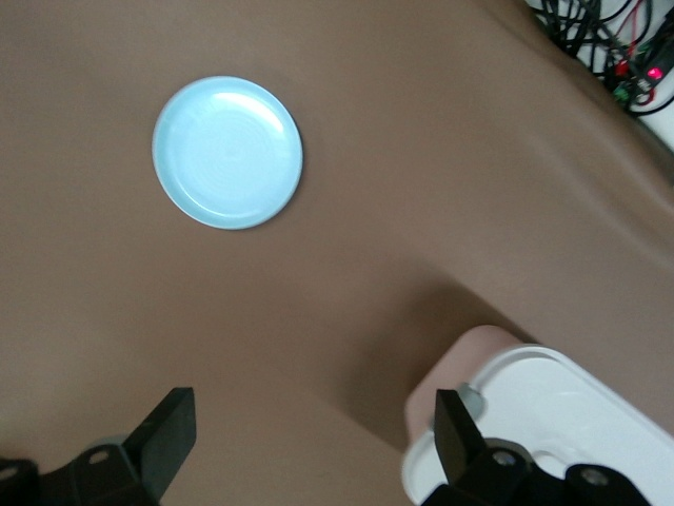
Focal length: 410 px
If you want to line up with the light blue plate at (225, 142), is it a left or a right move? left
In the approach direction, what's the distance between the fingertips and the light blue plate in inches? 14.9
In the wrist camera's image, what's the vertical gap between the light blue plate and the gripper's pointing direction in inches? up by 7.0
